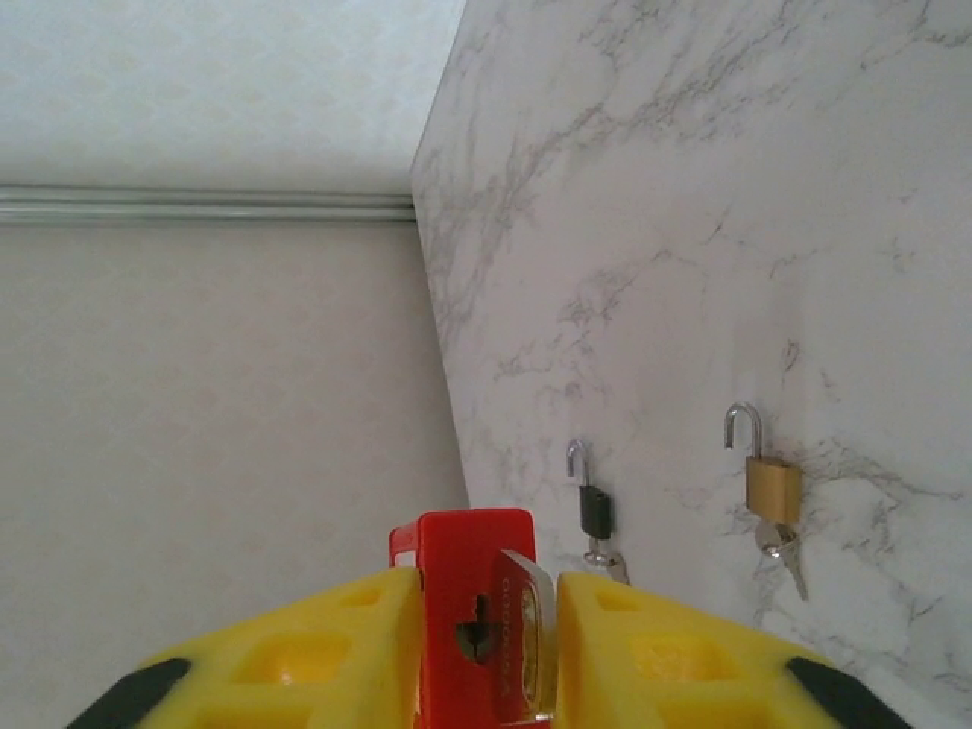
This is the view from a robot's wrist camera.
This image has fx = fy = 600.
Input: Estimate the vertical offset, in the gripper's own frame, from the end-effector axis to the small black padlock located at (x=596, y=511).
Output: 0.172 meters down.
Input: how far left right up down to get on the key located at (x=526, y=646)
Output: 0.006 meters right, 0.005 meters down.
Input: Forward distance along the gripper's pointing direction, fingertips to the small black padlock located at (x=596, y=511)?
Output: Around 0.244 meters.
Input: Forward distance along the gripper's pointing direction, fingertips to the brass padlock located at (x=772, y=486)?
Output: Around 0.141 meters.
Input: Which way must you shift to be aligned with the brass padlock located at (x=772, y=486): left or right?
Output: Right.
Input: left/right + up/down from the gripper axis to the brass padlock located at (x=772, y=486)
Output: 0.120 meters right, 0.079 meters down.
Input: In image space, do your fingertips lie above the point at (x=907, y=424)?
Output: No.
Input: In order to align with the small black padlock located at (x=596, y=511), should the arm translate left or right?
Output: Right.
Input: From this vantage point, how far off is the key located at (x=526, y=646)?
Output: Around 0.091 meters.
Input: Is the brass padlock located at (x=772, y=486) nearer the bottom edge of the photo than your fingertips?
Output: No.
